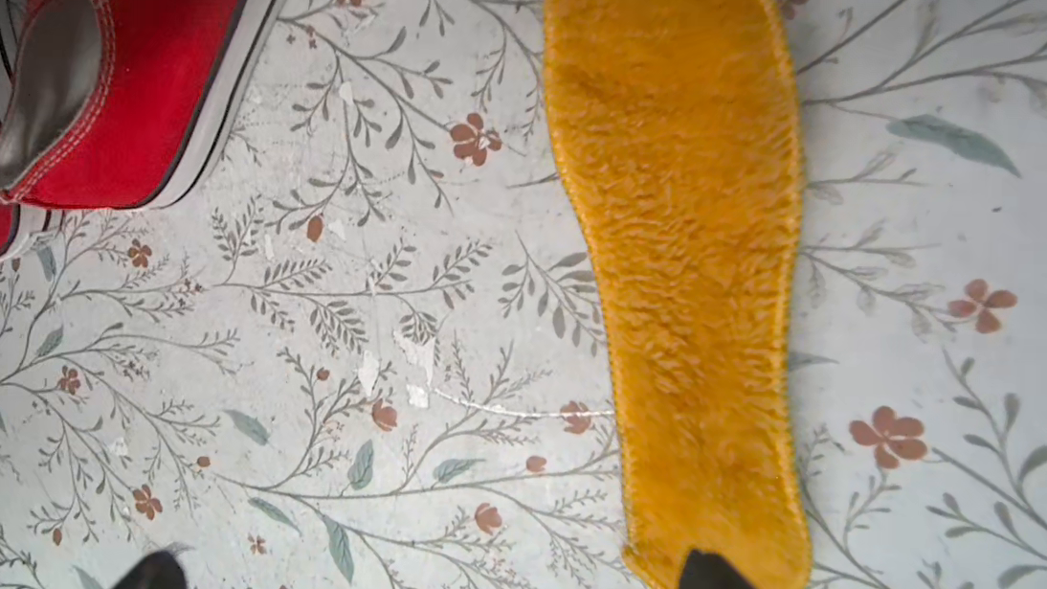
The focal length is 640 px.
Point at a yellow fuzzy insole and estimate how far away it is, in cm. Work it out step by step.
Location: (668, 64)
Edges: (591, 255), (799, 219)
Apparent size = sqrt((799 - 591)^2 + (255 - 219)^2) = 211 px
Physical size ≈ 6.3 cm
Distance = focal length * physical size / apparent size = 640 * 6.3 / 211 = 19.1 cm
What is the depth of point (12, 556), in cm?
38.6
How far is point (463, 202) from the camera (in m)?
0.25
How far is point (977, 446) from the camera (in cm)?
19.5
